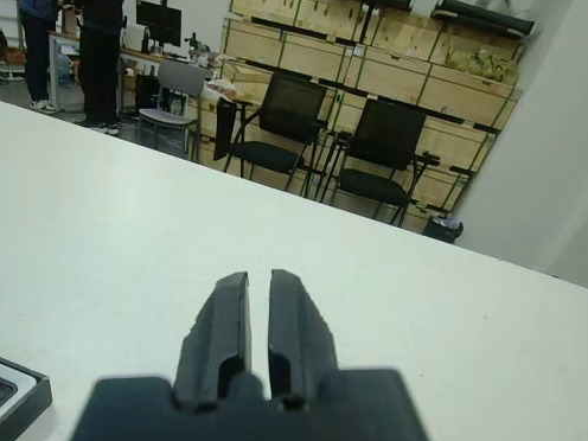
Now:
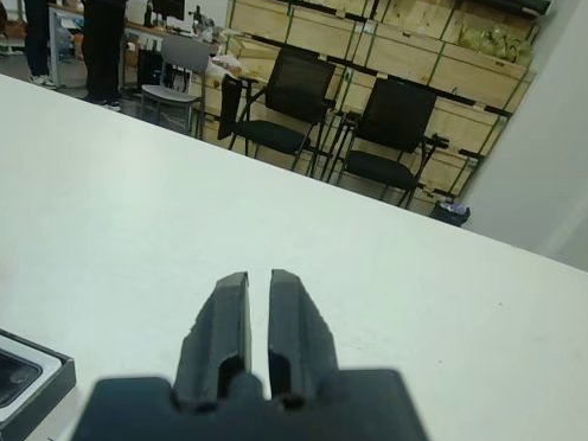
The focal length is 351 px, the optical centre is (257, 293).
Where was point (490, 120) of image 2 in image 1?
[479, 137]
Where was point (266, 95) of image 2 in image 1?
[260, 117]
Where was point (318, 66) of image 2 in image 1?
[310, 89]
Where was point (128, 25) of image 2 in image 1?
[126, 51]
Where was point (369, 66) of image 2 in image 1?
[359, 88]
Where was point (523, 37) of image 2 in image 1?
[509, 57]
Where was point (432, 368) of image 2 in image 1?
[414, 381]
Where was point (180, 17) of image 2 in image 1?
[177, 43]
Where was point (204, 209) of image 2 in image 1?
[191, 228]
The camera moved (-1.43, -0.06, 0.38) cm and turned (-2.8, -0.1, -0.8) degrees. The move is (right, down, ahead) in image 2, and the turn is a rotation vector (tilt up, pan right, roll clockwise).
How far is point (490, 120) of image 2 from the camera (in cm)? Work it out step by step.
Same point in image 1: (479, 137)
Lens distortion: small
Corrected for the turn = (479, 137) rotated by (2.8, 0.1, 0.8) degrees = (487, 119)
Shift in x = 487 - 490 = -3 px, too small to triangulate
Estimated depth ≈ 224.8 cm
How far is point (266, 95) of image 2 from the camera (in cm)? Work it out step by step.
Same point in image 1: (260, 117)
Lens distortion: small
Corrected for the turn = (260, 117) rotated by (2.8, 0.1, 0.8) degrees = (263, 95)
Shift in x = 263 - 266 = -3 px, too small to triangulate
Estimated depth ≈ 243.4 cm
